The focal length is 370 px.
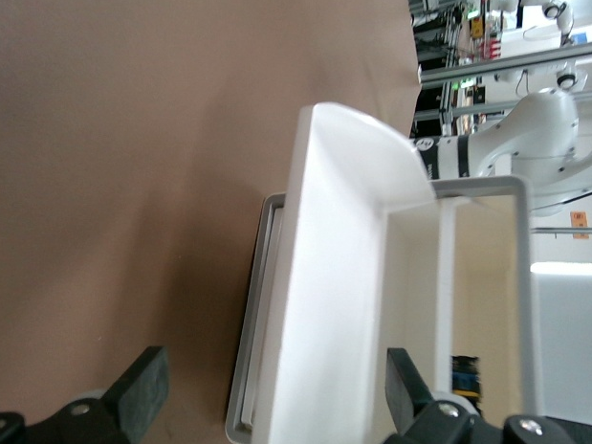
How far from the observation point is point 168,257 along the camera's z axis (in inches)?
13.31

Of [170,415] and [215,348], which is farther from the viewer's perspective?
[215,348]

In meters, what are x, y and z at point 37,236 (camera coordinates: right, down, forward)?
(-0.168, 0.010, 0.242)

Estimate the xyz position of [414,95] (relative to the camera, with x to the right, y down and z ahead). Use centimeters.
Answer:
(42.6, -45.5, 132.8)

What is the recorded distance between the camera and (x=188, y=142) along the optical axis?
361mm

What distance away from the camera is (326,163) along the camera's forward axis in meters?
0.281

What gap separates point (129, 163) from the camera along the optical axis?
0.303 meters

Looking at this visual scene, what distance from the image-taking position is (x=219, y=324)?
1.308 feet

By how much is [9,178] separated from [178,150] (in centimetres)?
14.3

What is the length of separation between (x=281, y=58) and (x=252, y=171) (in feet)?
0.590

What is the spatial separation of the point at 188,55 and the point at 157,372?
31.7 centimetres

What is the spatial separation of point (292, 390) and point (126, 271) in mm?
163

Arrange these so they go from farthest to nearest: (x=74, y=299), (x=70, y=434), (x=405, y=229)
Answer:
(x=405, y=229)
(x=74, y=299)
(x=70, y=434)

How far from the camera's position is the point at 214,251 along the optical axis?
0.392m

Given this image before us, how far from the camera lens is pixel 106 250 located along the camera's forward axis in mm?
284

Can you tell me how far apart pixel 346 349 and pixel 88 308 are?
20.9 centimetres

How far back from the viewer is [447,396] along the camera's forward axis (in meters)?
0.312

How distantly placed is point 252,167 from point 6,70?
0.260 metres

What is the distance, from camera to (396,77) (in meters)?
1.088

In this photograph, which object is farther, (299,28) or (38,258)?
(299,28)

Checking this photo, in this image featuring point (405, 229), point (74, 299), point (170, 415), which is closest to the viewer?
point (74, 299)

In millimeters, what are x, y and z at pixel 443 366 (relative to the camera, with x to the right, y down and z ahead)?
(130, 128, 321)

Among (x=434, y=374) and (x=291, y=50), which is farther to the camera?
(x=291, y=50)
